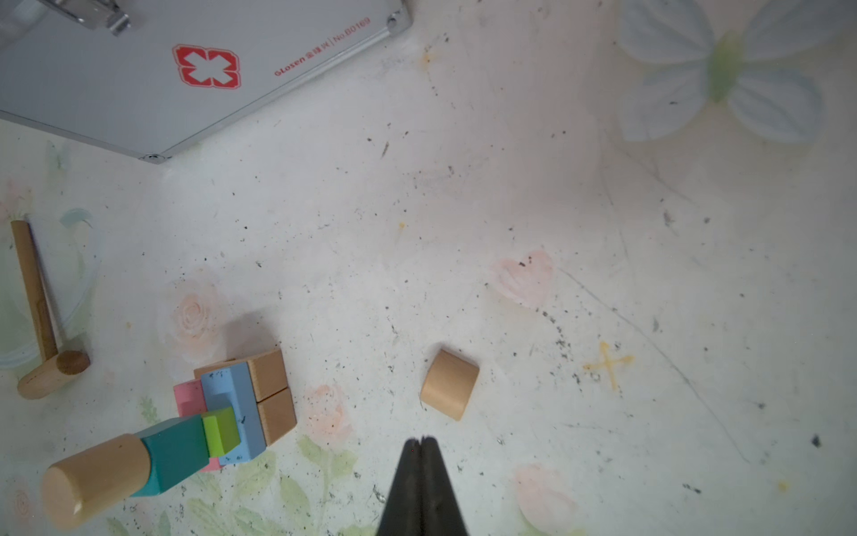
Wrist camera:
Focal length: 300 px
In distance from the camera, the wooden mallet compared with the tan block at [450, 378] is farther.
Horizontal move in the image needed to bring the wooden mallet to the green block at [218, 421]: right.
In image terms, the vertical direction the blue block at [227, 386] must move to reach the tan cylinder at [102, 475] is down.
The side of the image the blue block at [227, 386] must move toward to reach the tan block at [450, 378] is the right.
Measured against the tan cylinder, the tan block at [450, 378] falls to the right in the image.
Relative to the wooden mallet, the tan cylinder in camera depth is closer.
